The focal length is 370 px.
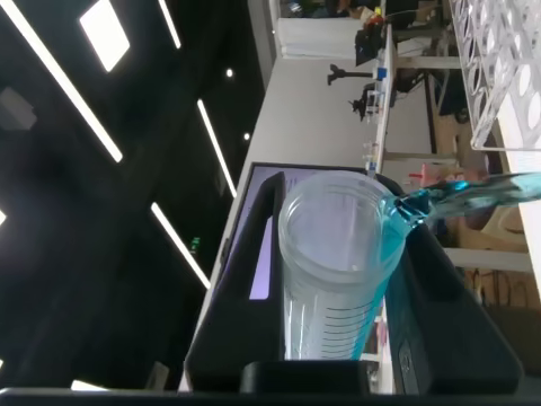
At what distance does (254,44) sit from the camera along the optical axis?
5.604m

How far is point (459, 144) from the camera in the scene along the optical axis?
2.960 metres

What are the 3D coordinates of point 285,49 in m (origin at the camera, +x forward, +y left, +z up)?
(4.605, -0.200, 1.954)

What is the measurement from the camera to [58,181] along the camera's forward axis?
3.287m

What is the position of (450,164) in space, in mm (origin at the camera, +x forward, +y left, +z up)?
(3021, -1548, 335)

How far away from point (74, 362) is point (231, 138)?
3.360 meters

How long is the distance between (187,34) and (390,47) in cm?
301.9

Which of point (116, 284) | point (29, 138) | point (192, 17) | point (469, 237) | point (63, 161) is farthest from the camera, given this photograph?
point (192, 17)

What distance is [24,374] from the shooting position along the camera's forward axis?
10.635 feet

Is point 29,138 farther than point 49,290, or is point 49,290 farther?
point 49,290

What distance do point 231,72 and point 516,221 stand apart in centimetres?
477.7

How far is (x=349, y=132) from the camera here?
3.898m

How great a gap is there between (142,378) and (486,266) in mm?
4275

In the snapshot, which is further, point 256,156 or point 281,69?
point 281,69

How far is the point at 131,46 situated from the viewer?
3.828 metres

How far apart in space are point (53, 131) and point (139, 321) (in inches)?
89.59

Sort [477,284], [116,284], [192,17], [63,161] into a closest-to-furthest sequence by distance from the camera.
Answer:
[477,284] → [63,161] → [116,284] → [192,17]

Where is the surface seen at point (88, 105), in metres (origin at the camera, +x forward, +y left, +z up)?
(3.466, 1.673, 0.901)

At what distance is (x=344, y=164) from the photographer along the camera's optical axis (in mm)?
3693

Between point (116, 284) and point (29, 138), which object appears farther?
point (116, 284)

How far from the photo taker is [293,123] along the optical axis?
4.121 metres

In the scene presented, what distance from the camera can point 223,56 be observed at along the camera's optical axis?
510.2cm

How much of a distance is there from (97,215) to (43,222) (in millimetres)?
523
